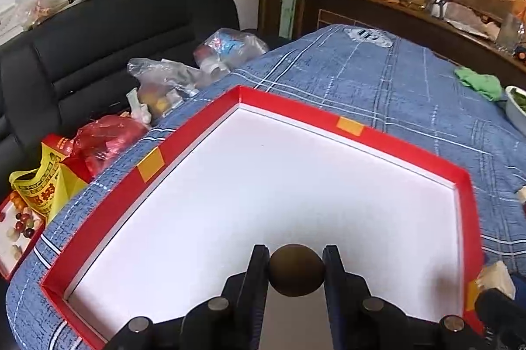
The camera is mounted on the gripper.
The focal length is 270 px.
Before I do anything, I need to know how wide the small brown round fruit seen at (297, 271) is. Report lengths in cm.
2.2 centimetres
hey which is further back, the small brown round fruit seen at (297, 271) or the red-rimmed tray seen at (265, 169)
the red-rimmed tray
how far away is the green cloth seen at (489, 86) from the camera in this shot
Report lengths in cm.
46.2 centimetres
